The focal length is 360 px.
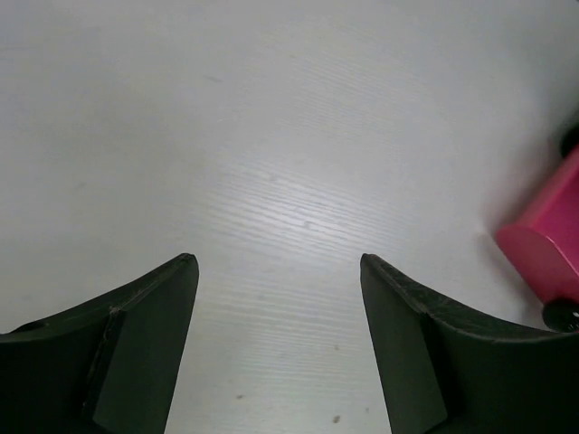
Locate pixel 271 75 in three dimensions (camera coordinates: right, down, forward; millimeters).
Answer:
(-15, -112, 269)

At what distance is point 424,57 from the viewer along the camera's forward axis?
1.071 ft

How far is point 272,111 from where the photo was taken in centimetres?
26.4

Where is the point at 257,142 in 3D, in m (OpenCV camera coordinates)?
(-0.025, -0.058, 0.255)

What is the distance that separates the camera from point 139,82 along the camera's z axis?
0.23 meters

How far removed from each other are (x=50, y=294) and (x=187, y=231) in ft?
0.27

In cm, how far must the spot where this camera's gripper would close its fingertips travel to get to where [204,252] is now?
9.5

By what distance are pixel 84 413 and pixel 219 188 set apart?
0.590 ft

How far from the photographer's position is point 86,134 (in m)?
0.22

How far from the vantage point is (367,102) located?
294mm

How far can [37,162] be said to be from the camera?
20.7 centimetres

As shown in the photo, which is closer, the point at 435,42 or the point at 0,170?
the point at 0,170

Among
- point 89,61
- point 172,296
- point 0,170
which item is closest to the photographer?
point 172,296

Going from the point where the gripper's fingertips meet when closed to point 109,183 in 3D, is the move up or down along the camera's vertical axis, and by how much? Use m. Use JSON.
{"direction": "up", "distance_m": 0.040}

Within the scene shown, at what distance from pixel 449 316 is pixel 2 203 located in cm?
23.3

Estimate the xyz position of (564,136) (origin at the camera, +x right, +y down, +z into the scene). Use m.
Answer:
(0.287, -0.089, 0.368)

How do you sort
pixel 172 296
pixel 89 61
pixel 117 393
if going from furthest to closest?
1. pixel 89 61
2. pixel 172 296
3. pixel 117 393

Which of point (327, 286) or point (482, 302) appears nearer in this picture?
point (327, 286)

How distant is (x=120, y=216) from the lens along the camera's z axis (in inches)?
8.53

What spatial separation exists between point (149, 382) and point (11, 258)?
151 mm

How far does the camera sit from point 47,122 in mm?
212

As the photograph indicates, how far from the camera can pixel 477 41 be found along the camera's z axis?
0.35 metres

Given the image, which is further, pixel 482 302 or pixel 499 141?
pixel 499 141

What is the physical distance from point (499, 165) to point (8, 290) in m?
0.39

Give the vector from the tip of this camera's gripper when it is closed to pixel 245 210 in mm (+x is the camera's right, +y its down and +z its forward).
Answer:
(-26, -24, 95)

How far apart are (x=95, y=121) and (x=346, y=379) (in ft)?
0.79

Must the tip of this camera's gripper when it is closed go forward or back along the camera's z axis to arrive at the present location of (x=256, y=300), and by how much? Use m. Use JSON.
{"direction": "forward", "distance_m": 0.086}
